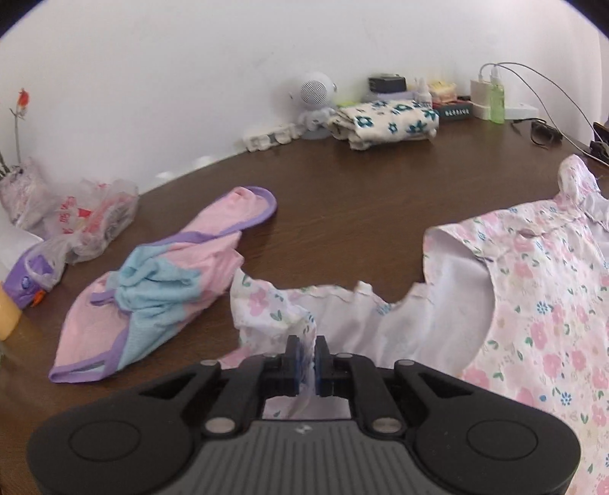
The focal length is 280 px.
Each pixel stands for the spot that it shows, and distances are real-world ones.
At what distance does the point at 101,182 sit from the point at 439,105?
28.67 inches

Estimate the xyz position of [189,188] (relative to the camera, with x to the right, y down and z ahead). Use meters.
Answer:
(-0.204, -0.154, 0.459)

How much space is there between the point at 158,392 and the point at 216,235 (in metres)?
0.194

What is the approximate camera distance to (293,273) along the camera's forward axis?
237mm

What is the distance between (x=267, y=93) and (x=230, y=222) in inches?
14.46

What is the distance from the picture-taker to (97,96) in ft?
1.237

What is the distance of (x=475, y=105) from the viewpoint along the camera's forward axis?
45.2 cm

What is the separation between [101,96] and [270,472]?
669 millimetres

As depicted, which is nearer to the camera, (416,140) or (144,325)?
(144,325)

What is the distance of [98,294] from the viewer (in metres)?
0.271

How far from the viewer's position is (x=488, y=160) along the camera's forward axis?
31.7 cm

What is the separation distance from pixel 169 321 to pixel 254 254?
0.104 metres

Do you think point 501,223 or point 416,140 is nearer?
point 501,223

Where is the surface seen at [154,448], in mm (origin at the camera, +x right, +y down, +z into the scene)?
(-32, 36, 45)

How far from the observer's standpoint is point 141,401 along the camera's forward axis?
0.061 m

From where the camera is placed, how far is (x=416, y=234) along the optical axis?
0.238 m

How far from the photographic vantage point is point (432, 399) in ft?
0.213

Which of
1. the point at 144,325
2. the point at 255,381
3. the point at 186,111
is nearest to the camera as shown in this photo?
the point at 255,381

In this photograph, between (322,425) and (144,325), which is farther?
(144,325)

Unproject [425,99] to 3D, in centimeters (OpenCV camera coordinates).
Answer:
(23.8, -34.5, 44.0)

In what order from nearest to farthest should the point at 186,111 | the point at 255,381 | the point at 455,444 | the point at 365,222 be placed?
the point at 455,444 < the point at 255,381 < the point at 365,222 < the point at 186,111

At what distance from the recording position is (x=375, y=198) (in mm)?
294

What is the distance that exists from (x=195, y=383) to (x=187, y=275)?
0.147 metres
